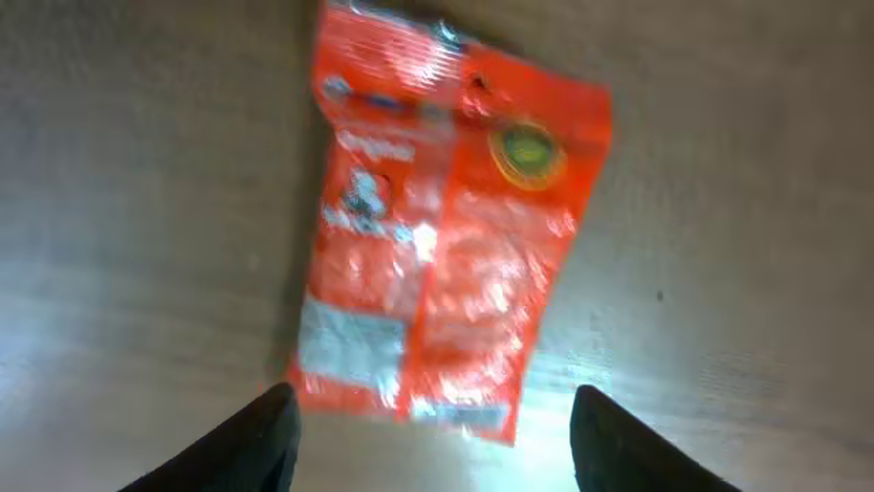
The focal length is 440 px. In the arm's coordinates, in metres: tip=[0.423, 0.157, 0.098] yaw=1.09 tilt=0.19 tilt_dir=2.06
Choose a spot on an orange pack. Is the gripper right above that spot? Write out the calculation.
Orange pack: at (471, 134)
Spot straight below the gripper: (412, 283)
Offset right in the image ≈ 0.021 m
Offset up in the image ≈ 0.054 m
Image right, in the arm's axes = (cos(yaw), sin(yaw)) = (cos(1.09), sin(1.09)) = (0.462, 0.887)
Image up, in the arm's axes = (-sin(yaw), cos(yaw)) = (-0.887, 0.462)
Move = offset right × image right + offset up × image up = 0.021 × (0.462, 0.887) + 0.054 × (-0.887, 0.462) = (-0.038, 0.044) m
Target = tip + move = (0.423, 0.157) + (-0.038, 0.044) = (0.385, 0.201) m
Distance to move = √((-0.038)² + 0.044²) = 0.058 m
Lined up (within 0.02 m)? 0.058 ≥ 0.02, so no
